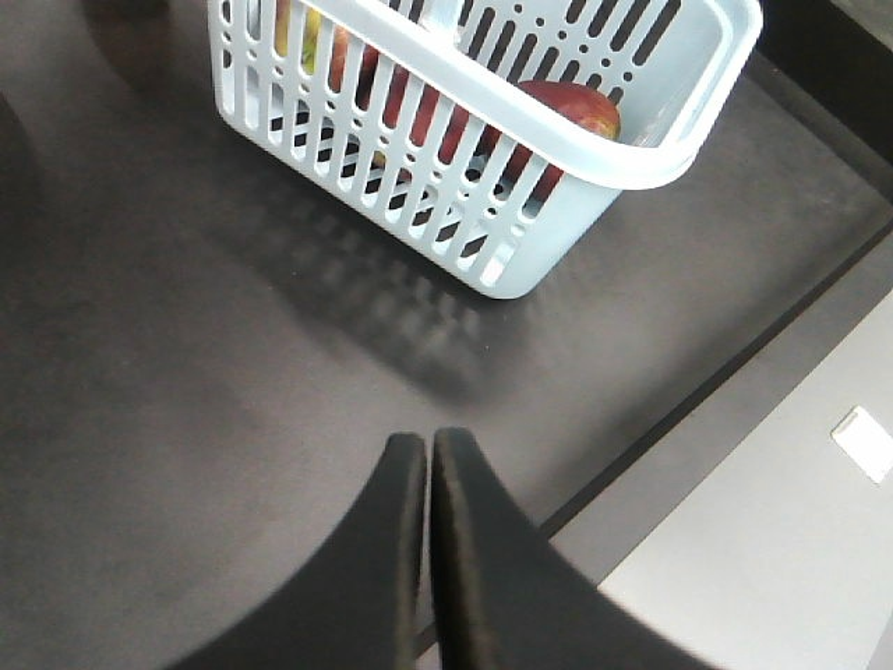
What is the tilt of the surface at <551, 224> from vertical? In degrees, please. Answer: 9°
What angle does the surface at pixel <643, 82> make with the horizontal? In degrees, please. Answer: 84°
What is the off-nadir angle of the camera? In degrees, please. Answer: 35°
